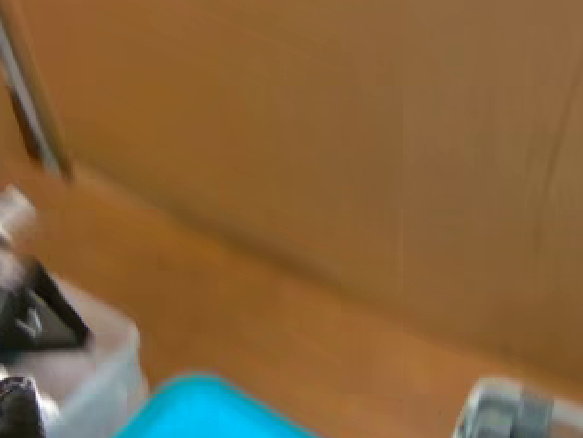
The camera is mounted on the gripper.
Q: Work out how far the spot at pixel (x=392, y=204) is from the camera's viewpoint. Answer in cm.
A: approx. 68.4 cm
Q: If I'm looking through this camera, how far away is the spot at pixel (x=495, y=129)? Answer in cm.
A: approx. 55.5 cm
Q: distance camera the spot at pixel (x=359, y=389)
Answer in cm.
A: approx. 71.3 cm
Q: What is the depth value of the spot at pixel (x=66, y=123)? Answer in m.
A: approx. 1.027 m
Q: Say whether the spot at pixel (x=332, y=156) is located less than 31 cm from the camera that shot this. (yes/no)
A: no
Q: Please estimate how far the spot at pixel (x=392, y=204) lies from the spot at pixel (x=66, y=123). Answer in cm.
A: approx. 60.2 cm
